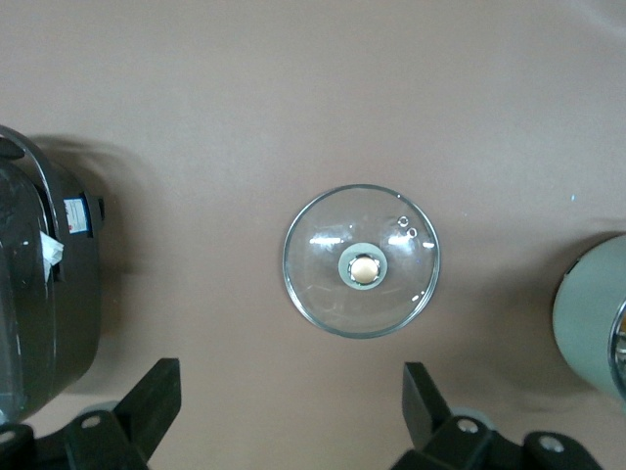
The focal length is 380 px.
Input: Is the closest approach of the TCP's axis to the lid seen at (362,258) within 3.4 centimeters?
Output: no
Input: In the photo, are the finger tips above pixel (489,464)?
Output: yes
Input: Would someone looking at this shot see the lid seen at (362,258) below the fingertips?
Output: no
